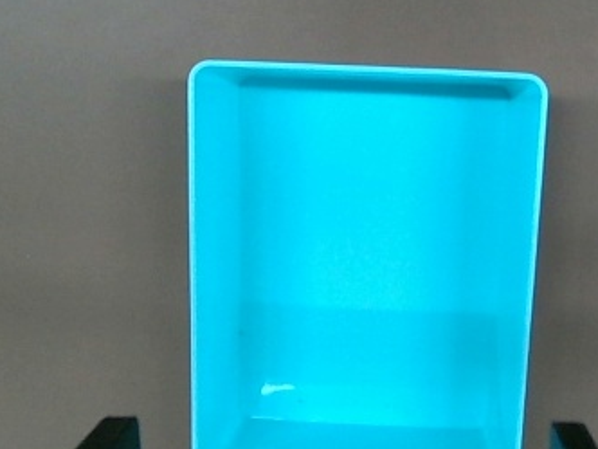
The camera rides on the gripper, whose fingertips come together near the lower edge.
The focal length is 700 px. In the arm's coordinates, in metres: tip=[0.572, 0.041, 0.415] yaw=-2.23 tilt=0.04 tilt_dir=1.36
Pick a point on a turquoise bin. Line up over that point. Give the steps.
Turquoise bin: at (366, 197)
Spot straight below the gripper: (396, 191)
Gap right in the picture ≈ -0.024 m
Gap up in the picture ≈ -0.005 m
Picture right, in the arm's axes = (cos(yaw), sin(yaw)) = (cos(-2.23), sin(-2.23)) = (-0.612, -0.790)
Picture up, in the arm's axes = (-sin(yaw), cos(yaw)) = (0.790, -0.612)
Move = gap right * picture right + gap up * picture up = -0.024 * (-0.612, -0.790) + (-0.005) * (0.790, -0.612) = (0.011, 0.022) m
New position = tip + move = (0.572, 0.041) + (0.011, 0.022) = (0.583, 0.063) m
Length of the move = sqrt(0.011^2 + 0.022^2) = 0.025 m
Lined up to begin with (within 0.02 m)? 0.025 >= 0.02, so no
